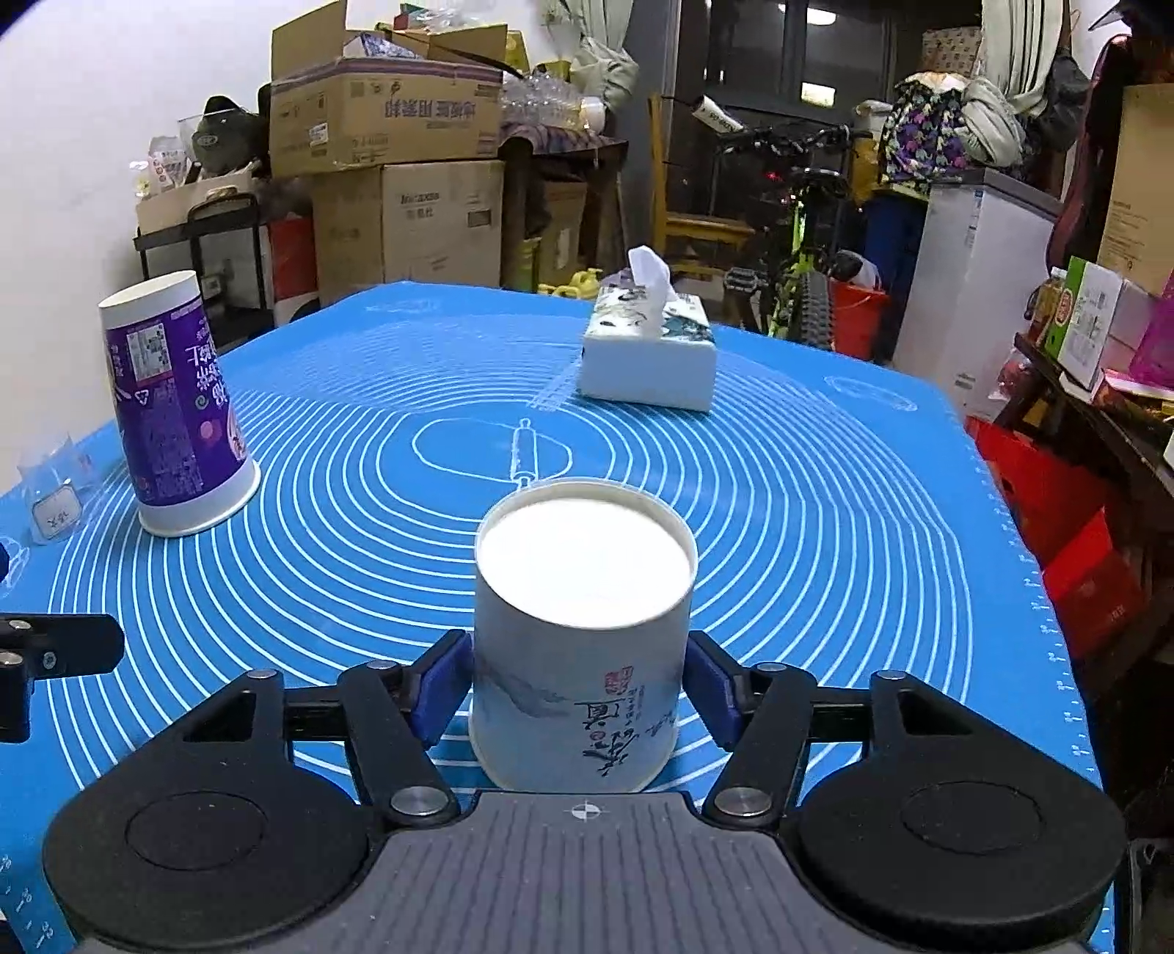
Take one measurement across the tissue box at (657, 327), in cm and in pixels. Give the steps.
Actual span ≈ 8.1 cm
Edges: (589, 319), (713, 335)
Span in the image = √((713 - 589)² + (335 - 319)²) = 125 px
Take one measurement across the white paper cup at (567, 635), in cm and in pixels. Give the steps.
Actual span ≈ 4.4 cm
Edges: (474, 632), (686, 640)
Span in the image = √((686 - 474)² + (640 - 632)²) = 212 px
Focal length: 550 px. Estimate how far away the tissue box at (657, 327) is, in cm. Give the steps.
Depth = focal length × actual span / span in the image = 550 × 8.1 / 125 = 35.6 cm
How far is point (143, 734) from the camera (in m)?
0.13
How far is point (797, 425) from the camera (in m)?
0.35
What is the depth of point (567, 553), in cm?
10.9
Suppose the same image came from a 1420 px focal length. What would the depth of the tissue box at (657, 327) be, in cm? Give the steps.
Depth = focal length × actual span / span in the image = 1420 × 8.1 / 125 = 92.0 cm
